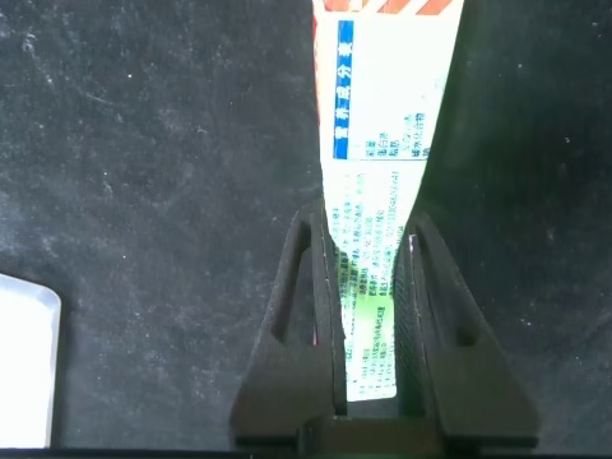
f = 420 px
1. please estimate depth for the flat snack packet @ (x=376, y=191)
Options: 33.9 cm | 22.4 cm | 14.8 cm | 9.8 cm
9.8 cm
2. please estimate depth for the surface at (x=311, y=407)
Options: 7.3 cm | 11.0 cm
7.3 cm
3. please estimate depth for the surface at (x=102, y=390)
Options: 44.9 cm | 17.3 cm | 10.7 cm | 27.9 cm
17.3 cm
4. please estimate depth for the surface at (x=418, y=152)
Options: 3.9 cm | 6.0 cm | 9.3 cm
9.3 cm
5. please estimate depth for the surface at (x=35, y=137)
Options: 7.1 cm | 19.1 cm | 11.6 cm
11.6 cm
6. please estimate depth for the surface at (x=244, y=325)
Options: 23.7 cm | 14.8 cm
14.8 cm
